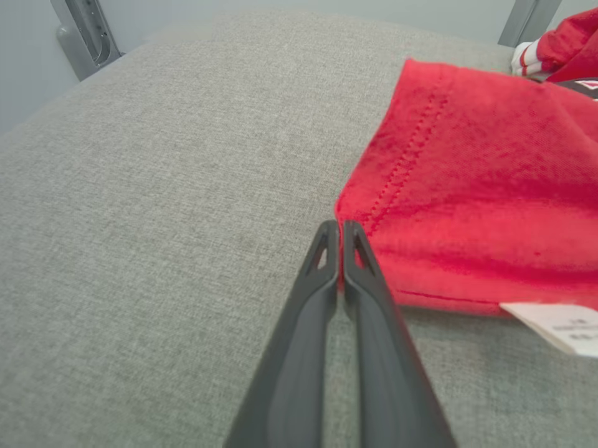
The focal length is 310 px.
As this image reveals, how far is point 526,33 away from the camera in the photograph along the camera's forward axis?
19.65 inches

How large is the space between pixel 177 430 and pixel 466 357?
0.340 feet

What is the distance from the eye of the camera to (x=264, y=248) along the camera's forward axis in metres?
0.137

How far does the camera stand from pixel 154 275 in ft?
0.434

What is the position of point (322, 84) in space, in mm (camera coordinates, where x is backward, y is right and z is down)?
(-214, 18, -102)

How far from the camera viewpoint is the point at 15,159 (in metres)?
0.186

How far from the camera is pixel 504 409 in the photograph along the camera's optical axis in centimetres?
9.8

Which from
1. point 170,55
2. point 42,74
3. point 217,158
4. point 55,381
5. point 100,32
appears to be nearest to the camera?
point 55,381

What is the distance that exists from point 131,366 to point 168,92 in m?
0.180

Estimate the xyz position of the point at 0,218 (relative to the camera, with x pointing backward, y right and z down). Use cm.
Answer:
(-15.7, -14.6, -0.3)

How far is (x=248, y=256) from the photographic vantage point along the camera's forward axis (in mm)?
135

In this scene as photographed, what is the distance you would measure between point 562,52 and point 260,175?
0.230 m

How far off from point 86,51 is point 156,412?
2.457 ft

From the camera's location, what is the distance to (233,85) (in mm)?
218

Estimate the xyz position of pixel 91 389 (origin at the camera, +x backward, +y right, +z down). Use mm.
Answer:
(-111, -72, 57)

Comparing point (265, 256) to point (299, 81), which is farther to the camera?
point (299, 81)

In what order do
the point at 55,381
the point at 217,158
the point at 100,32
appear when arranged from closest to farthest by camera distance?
the point at 55,381, the point at 217,158, the point at 100,32

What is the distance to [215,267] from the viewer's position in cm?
13.3

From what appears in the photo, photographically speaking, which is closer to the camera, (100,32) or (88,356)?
(88,356)

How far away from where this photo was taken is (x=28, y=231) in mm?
150

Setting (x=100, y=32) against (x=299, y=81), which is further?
(x=100, y=32)

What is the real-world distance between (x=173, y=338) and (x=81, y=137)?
0.481 feet

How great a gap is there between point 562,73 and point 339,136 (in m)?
0.171
